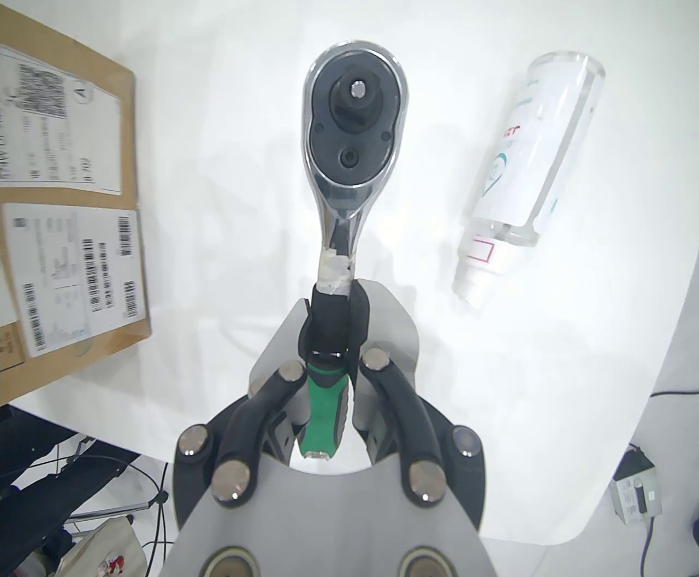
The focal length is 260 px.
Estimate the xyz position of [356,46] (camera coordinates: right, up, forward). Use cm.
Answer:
(0.5, 7.2, 7.6)

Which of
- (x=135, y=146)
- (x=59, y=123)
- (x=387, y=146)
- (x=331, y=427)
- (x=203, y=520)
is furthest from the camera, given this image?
(x=135, y=146)

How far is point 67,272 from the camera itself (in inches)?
7.15

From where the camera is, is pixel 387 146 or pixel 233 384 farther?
pixel 233 384

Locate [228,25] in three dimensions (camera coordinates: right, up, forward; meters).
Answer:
(-0.084, 0.192, 0.183)

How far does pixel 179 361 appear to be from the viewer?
0.865 feet

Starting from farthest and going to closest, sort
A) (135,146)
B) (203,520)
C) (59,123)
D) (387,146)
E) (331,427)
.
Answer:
(135,146), (59,123), (331,427), (387,146), (203,520)

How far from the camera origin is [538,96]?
0.128 metres

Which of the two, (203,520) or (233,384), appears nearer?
(203,520)

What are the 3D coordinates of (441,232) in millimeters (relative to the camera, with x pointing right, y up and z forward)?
(71, 36, 186)

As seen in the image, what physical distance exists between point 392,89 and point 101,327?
0.271 meters

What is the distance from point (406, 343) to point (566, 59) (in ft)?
0.543

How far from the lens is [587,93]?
0.390 ft

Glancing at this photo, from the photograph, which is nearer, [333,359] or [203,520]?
[203,520]

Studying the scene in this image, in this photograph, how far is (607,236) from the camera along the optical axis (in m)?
0.163

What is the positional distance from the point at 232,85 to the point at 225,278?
6.00 inches

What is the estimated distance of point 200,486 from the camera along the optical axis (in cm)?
5.8

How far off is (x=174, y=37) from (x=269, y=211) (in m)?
0.158

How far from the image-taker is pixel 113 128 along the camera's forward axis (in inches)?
7.62

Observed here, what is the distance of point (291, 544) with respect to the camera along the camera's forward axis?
4.7 centimetres

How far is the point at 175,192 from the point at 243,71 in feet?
0.368

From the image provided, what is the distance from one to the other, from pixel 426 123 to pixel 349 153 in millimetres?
123

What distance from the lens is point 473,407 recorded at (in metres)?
0.209
